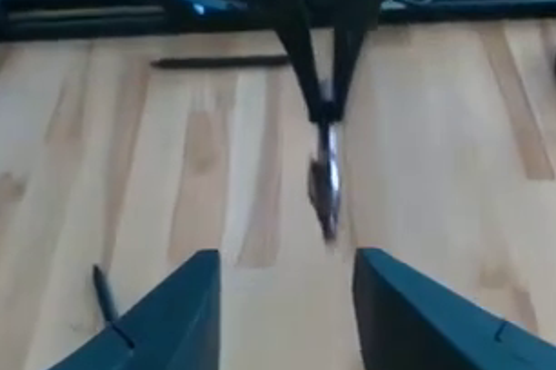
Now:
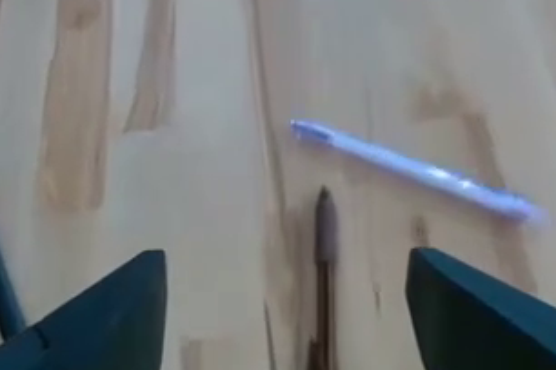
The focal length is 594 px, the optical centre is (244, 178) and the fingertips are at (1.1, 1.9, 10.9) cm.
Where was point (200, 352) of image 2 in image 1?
out of view
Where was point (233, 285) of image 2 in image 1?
out of view
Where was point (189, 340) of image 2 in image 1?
out of view
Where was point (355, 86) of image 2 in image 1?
[426, 253]
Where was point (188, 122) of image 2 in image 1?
[288, 265]
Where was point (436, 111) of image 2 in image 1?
[492, 282]
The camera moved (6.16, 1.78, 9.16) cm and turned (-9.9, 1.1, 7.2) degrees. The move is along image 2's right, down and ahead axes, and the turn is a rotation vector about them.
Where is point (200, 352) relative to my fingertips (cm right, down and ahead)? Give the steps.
Same point in image 1: out of view, so can't triangulate
Estimated depth ≈ 29.2 cm
Right of the camera = (x - centre x) × depth / focal length = (200 - 244) × 29.2 / 594 = -2.2 cm
Down from the camera = (y - centre y) × depth / focal length = (352 - 178) × 29.2 / 594 = 8.6 cm
From the fingertips = (right, down, depth) - fingertips = (-2.2, 8.6, 29.2) - (1.1, 1.9, 10.9) = (-3.3, 6.7, 18.3) cm
Between the fingers? no
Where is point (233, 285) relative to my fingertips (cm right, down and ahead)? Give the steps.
Same point in image 1: out of view, so can't triangulate
Estimated depth ≈ 30.6 cm
Right of the camera = (x - centre x) × depth / focal length = (233 - 244) × 30.6 / 594 = -0.6 cm
Down from the camera = (y - centre y) × depth / focal length = (285 - 178) × 30.6 / 594 = 5.5 cm
From the fingertips = (right, down, depth) - fingertips = (-0.6, 5.5, 30.6) - (1.1, 1.9, 10.9) = (-1.7, 3.6, 19.7) cm
Between the fingers? no
